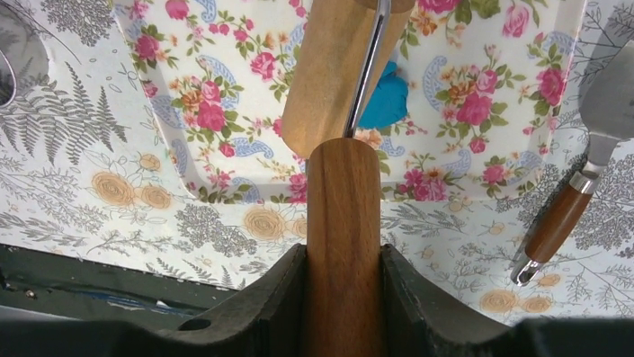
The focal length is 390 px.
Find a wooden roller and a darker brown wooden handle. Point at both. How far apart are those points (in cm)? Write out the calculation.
Wooden roller: at (337, 31), depth ≈ 15.6 cm
Darker brown wooden handle: at (557, 224), depth ≈ 32.2 cm
Difference across the image ≈ 19.9 cm
Depth difference = 32.2 − 15.6 = 16.6 cm
Total distance = √(difference across the image² + depth difference²) = √(19.9² + 16.6²) = 25.9 cm
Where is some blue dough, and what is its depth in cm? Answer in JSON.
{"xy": [385, 111], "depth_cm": 27.7}
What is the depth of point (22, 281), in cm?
46.6
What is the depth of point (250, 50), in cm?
27.4
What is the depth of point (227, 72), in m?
0.28
